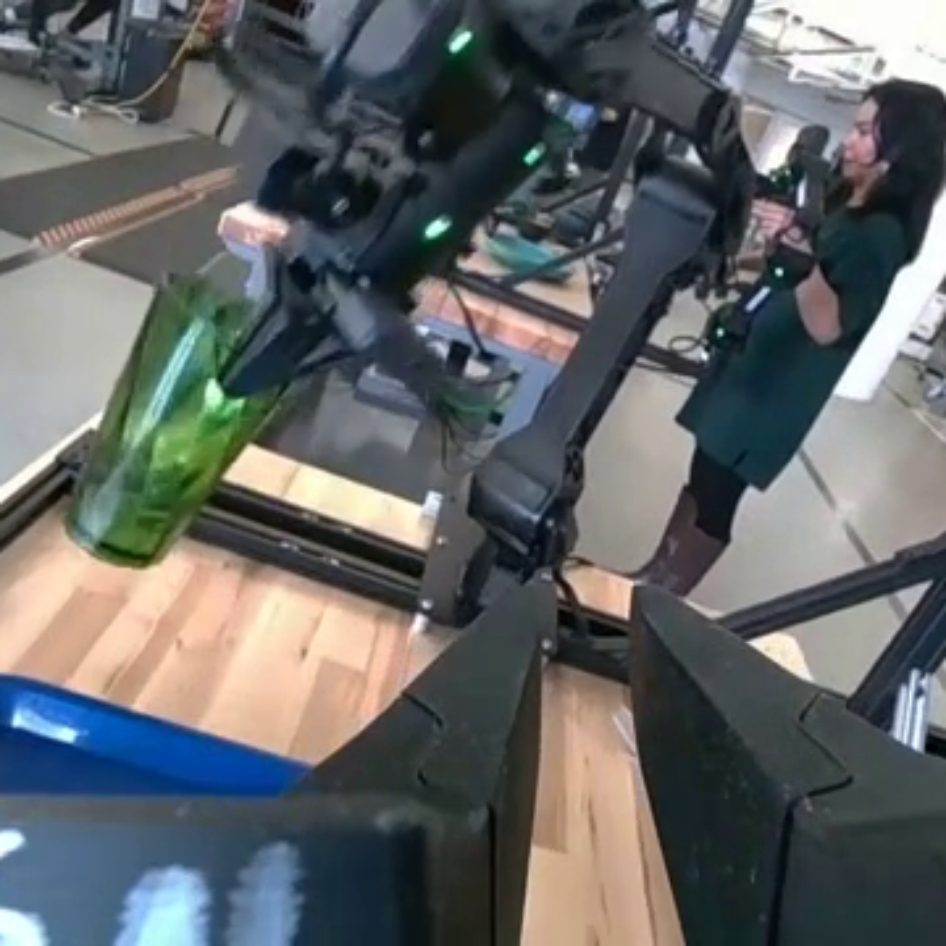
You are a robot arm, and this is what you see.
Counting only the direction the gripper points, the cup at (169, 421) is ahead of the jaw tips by 13.3 in.
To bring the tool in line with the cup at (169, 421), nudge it left.
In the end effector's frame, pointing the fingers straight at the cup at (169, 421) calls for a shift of 7.7 in left and 2.7 in down.
